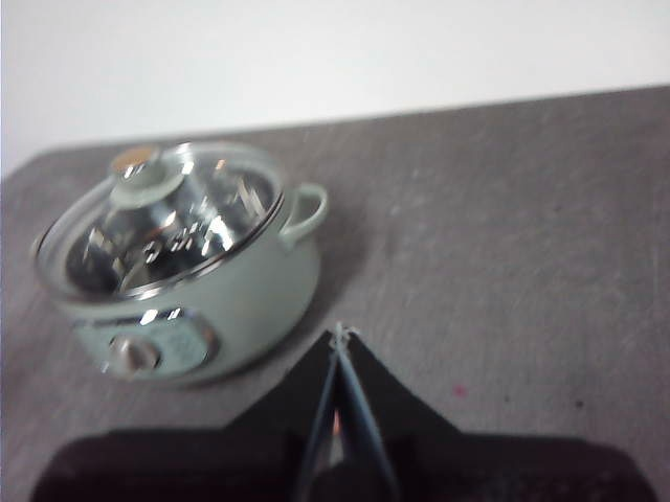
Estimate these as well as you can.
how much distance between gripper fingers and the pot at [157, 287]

Roughly 0.267m.

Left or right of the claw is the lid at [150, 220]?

The lid at [150, 220]? left.

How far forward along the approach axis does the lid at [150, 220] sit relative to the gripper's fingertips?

0.378m or so.

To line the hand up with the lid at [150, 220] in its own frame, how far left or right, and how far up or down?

The gripper should go 0.210m left and 0.085m down.

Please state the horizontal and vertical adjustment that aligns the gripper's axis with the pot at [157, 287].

It's 0.141m left and 0.085m down.

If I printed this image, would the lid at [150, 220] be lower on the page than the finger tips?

No.

